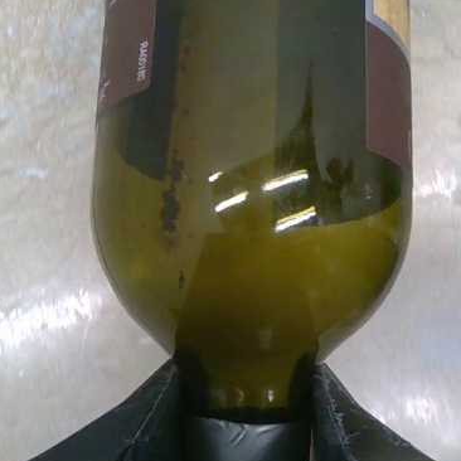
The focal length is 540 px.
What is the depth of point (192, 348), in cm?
11.2
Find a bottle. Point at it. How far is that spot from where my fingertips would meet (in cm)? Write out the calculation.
Where the fingertips would meet: pixel (248, 372), depth ≈ 14.8 cm
Bottle: pixel (252, 187), depth ≈ 9.8 cm
Forward = object depth − fingertip depth = 9.8 − 14.8 = -5.0 cm
Right of the fingertips ≈ 0.3 cm
Down from the fingertips ≈ -4.2 cm
Straight-line distance = √(forward² + right² + down²) = √((-5.0)² + 0.3² + (-4.2)²) = 6.5 cm
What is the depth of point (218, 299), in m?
0.103
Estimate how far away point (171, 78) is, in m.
0.100
